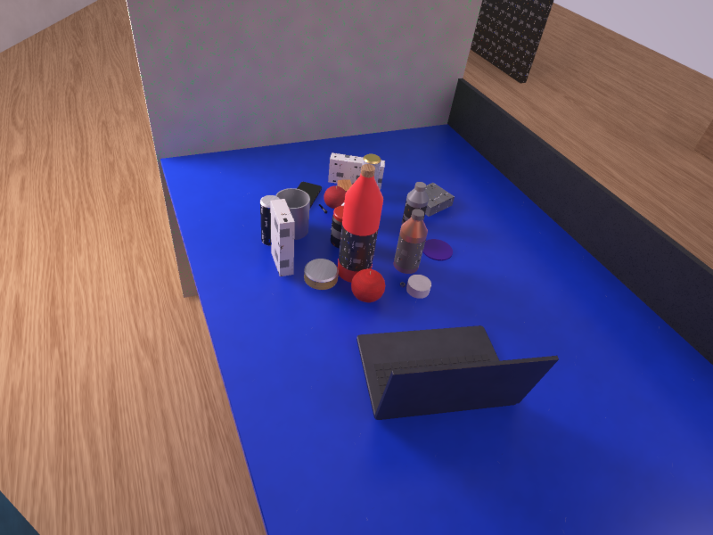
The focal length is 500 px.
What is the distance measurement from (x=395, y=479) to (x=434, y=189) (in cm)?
91.8

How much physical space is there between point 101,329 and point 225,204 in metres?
0.82

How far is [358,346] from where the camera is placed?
43.56 inches

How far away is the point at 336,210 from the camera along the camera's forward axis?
1.30m

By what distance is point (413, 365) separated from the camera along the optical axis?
3.538 feet

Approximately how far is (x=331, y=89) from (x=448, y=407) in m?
1.14

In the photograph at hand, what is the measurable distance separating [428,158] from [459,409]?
1006mm

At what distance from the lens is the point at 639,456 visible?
98.8 cm

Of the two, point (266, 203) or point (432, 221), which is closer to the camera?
point (266, 203)

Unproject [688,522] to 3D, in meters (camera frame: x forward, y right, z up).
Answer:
(0.901, 0.601, -0.462)

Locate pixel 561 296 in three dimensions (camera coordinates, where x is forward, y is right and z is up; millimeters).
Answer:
(1306, 536, -76)

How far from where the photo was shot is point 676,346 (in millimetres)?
1217

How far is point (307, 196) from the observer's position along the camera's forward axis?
1.34 m

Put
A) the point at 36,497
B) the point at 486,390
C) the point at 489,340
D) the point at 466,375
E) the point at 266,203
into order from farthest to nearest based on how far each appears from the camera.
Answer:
the point at 36,497 > the point at 266,203 > the point at 489,340 > the point at 486,390 > the point at 466,375

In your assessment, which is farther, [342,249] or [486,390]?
[342,249]

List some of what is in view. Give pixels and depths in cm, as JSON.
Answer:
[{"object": "coaster", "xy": [438, 250], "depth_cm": 138.6}, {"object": "laptop", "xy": [443, 381], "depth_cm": 88.7}, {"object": "bottle", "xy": [411, 243], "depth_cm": 123.8}]

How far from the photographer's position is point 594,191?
1394 millimetres

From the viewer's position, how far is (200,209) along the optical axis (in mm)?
1416
